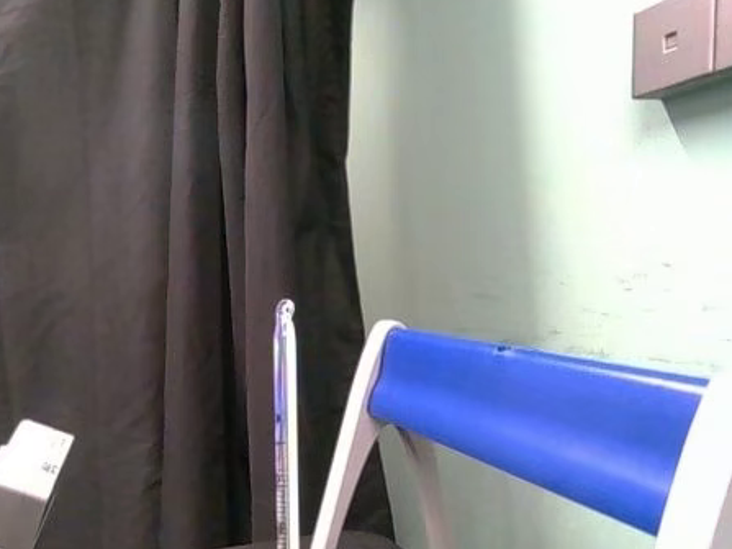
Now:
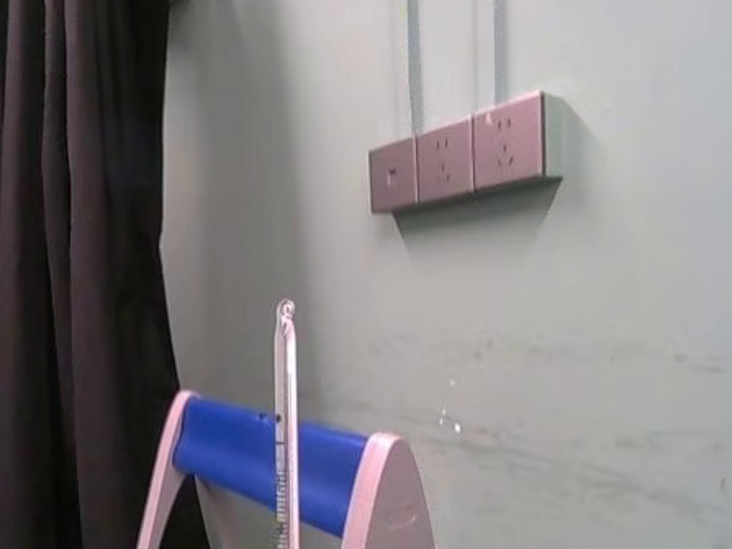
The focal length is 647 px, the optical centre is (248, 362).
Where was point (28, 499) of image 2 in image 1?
[199, 443]
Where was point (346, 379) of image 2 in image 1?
[577, 321]
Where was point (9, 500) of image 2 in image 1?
[179, 443]
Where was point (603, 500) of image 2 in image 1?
out of view
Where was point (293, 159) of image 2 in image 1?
[516, 48]
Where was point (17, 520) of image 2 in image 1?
[187, 464]
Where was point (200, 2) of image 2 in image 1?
out of view
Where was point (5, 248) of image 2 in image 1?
[179, 173]
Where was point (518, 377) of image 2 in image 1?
out of view
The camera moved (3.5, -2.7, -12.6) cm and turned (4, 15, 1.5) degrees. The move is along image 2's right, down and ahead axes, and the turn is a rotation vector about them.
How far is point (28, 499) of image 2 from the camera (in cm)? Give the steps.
Match in image 1: (199, 443)
Lens distortion: small
Corrected for the turn = (199, 443) rotated by (-4, -15, -1.5) degrees = (22, 499)
Shift in x = 22 - 28 = -6 px, too small to triangulate
Depth by eye ≈ 110.0 cm
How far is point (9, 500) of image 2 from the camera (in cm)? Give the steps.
Match in image 1: (179, 443)
Lens distortion: small
Corrected for the turn = (179, 443) rotated by (-4, -15, -1.5) degrees = (0, 501)
Shift in x = 0 - 9 = -9 px, too small to triangulate
Depth by eye ≈ 109.3 cm
